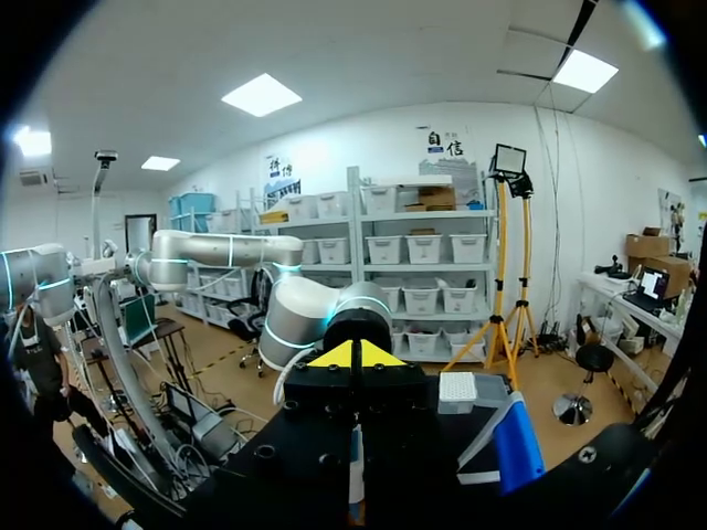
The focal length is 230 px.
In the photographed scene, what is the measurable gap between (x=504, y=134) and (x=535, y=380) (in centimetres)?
238.3

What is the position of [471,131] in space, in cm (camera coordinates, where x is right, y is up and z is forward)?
(117.0, 130.8, 195.1)

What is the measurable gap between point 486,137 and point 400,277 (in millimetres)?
1735

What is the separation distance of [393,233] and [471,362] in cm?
146.7

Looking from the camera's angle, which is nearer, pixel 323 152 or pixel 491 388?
pixel 491 388

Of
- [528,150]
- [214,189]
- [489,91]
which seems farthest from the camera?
[214,189]

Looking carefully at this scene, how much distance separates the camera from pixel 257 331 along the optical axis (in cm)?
177.6

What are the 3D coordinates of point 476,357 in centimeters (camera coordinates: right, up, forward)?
(103.8, -86.6, 171.9)

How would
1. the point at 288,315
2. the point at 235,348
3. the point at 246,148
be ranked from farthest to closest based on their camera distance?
the point at 246,148 → the point at 235,348 → the point at 288,315

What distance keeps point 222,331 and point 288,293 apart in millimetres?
3142

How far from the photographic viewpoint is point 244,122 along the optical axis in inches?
86.04

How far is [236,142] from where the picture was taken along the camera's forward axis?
2.73 m

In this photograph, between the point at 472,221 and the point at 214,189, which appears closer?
the point at 472,221

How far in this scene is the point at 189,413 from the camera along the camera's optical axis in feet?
2.65

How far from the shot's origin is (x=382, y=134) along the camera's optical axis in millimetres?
2260

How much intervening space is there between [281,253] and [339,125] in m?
2.30

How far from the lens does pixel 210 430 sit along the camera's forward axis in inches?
30.41

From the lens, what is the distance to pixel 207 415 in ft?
2.85

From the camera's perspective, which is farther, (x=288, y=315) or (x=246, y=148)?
(x=246, y=148)

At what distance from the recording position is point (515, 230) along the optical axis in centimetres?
190.9

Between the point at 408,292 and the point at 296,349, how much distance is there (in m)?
1.53

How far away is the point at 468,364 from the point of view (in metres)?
1.78

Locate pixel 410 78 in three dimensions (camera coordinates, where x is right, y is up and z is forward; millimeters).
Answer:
(478, 1640, 1627)
